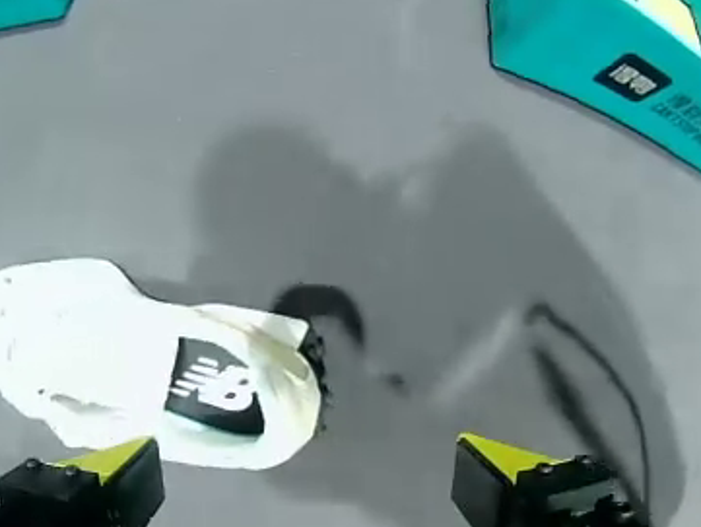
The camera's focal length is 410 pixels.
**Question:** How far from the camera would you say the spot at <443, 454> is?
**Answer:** 29.4 centimetres

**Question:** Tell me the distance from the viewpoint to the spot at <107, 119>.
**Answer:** 27.6 centimetres

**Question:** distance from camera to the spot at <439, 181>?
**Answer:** 30.3 centimetres

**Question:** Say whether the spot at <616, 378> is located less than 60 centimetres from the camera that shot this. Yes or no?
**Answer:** yes

